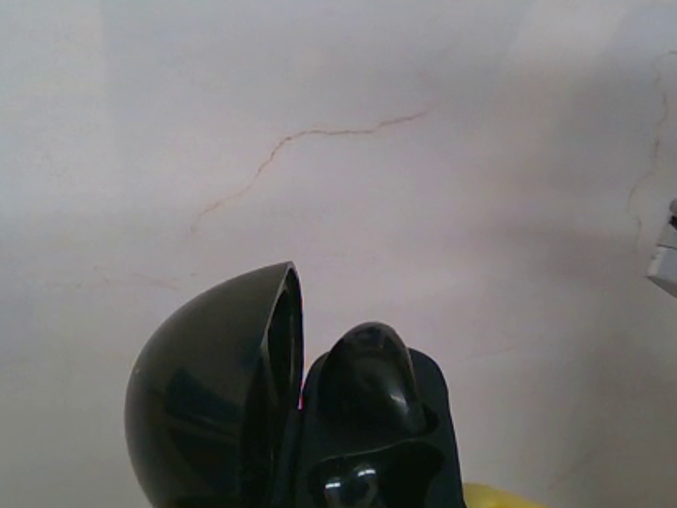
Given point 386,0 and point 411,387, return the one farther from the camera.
point 386,0
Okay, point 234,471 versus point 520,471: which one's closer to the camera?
point 234,471
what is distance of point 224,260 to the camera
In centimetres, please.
22.9
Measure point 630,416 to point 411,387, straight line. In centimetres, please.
16.8
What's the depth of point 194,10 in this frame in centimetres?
31.6
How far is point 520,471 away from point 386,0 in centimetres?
26.0
